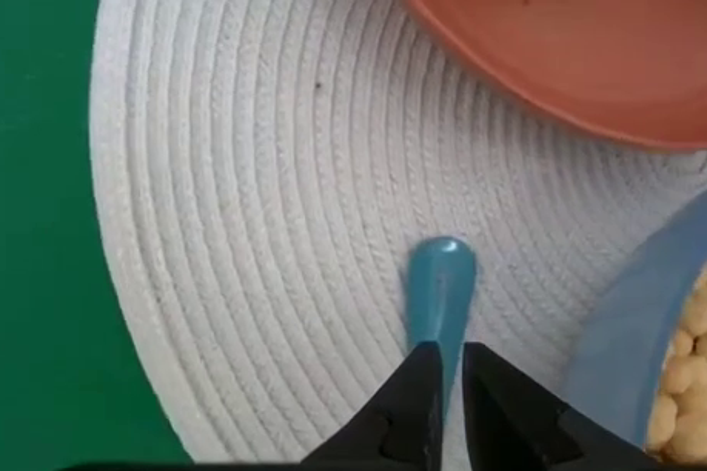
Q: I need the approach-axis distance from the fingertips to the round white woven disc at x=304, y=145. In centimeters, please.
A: ~6.0 centimeters
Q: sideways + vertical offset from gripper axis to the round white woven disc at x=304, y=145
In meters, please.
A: left by 0.040 meters; up by 0.041 meters
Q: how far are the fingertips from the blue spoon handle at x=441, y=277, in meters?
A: ~0.047 meters
